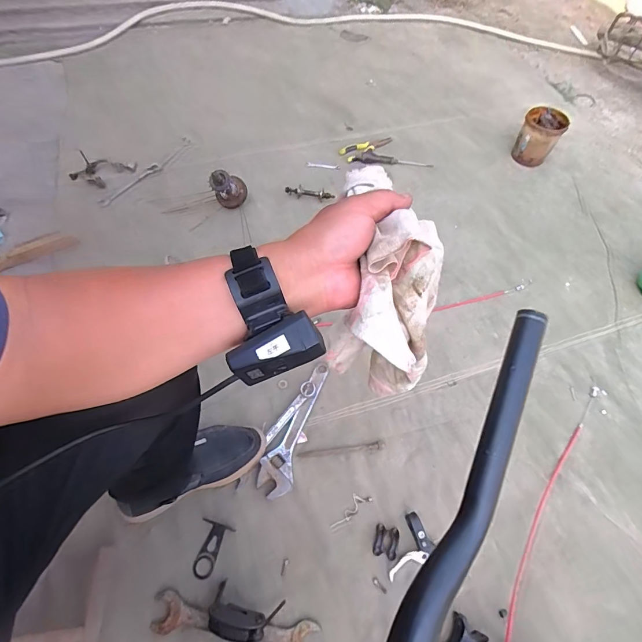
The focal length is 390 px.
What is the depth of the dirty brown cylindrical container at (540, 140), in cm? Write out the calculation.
Edge pixels: (557, 108), (516, 162)
Real span parallel to the image plane: about 20.3 cm
Span in pixels = sqrt((557 - 516)^2 + (162 - 108)^2) = 68 px
Depth = focal length * real span / span in pixels = 390 * 20.3 / 68 = 116.4 cm
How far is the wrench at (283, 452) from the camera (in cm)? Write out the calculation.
Edge pixels: (316, 366), (272, 499)
Real span parallel to the image plane: about 28.1 cm
Span in pixels = sqrt((316 - 272)^2 + (499 - 366)^2) = 140 px
Depth = focal length * real span / span in pixels = 390 * 28.1 / 140 = 78.3 cm
